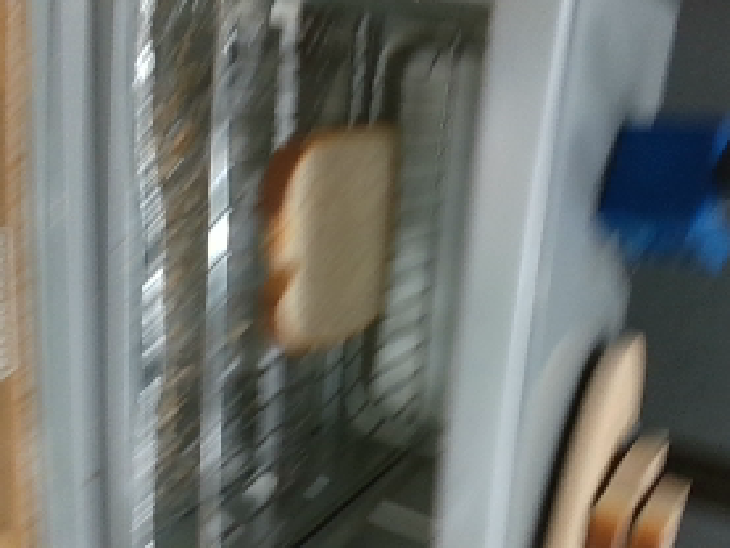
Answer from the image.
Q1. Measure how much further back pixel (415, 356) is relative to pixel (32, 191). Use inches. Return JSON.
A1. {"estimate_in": 8.5}

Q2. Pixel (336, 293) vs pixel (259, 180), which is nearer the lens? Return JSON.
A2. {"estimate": "pixel (336, 293)"}

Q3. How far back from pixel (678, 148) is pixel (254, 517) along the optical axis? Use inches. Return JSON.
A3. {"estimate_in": 4.6}

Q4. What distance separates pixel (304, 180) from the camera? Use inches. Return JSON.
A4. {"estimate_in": 12.5}

